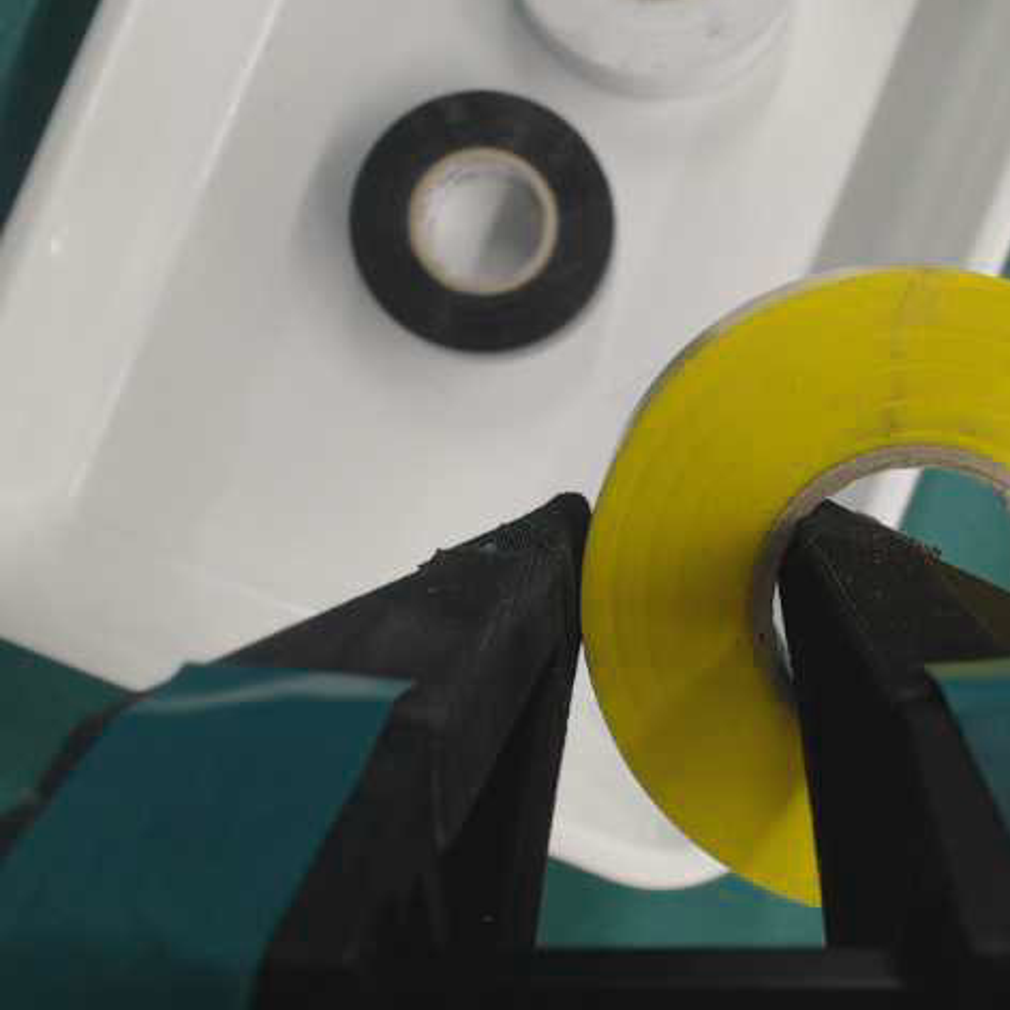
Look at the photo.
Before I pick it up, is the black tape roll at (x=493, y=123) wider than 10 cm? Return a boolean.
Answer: False
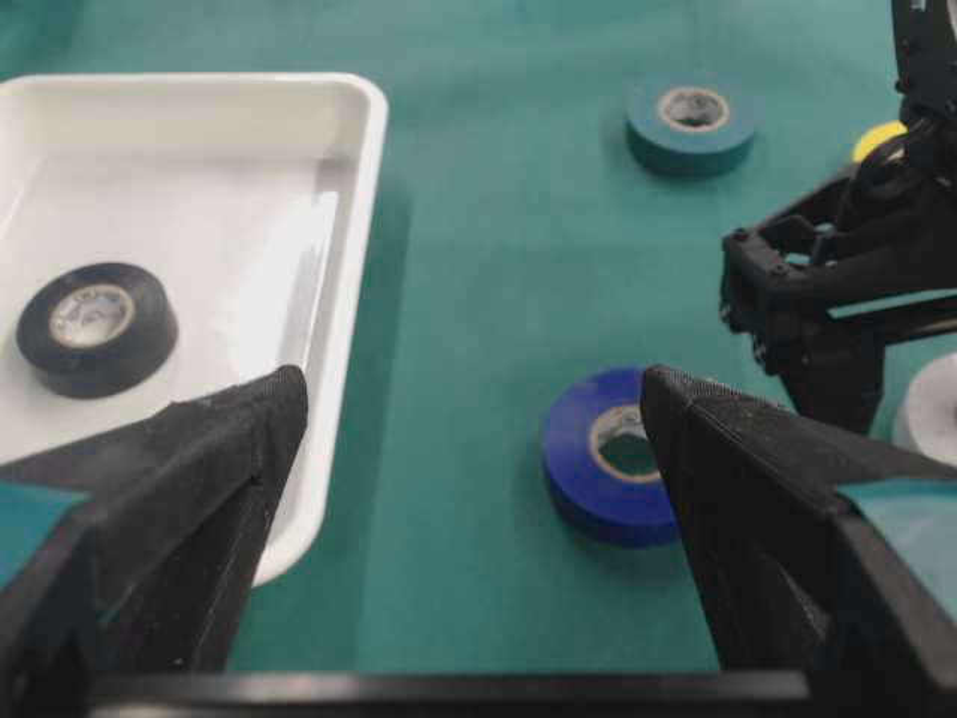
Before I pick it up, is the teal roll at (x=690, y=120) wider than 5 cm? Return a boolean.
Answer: True
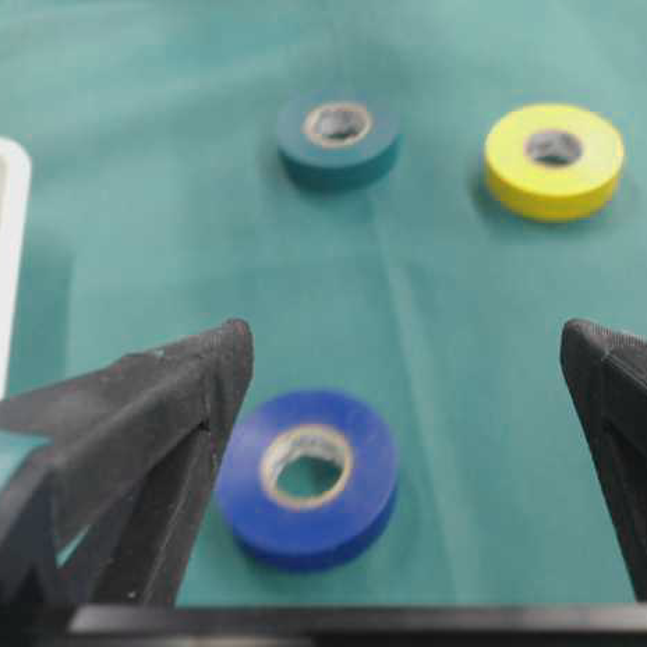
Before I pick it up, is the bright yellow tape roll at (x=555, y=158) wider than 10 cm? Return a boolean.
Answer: False
